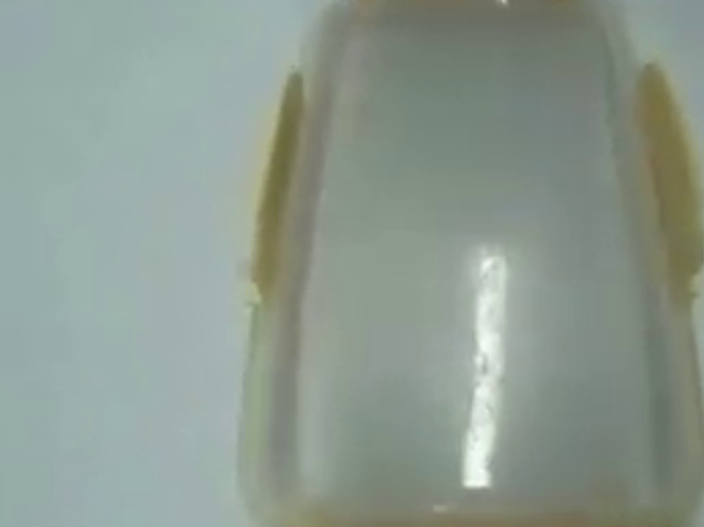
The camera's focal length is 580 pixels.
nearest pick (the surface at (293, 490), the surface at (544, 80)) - the surface at (293, 490)
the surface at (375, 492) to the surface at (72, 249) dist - 0.134m
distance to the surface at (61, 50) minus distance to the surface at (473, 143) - 0.087m
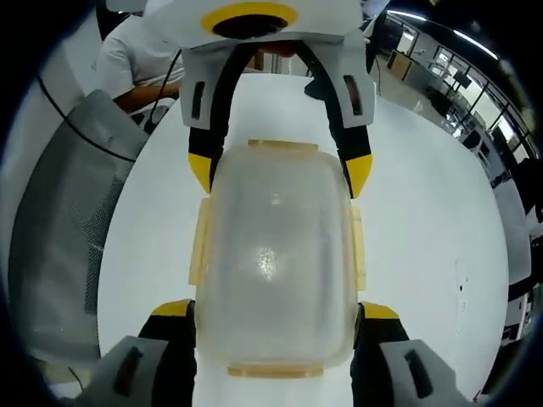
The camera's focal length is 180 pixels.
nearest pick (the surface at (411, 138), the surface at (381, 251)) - the surface at (381, 251)
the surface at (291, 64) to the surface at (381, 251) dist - 2.156m
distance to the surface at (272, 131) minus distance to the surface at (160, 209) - 0.058m
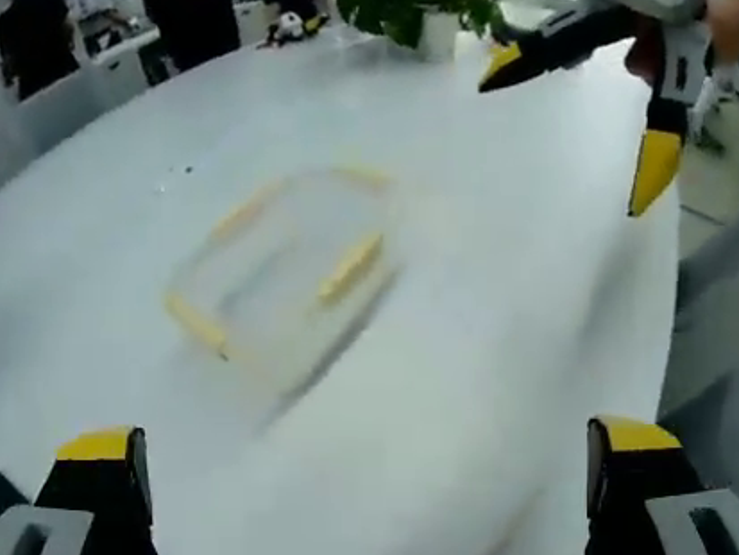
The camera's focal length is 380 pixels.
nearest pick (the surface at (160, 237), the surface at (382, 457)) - the surface at (382, 457)
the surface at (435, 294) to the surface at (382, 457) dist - 0.137m
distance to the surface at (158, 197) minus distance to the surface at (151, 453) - 0.218m
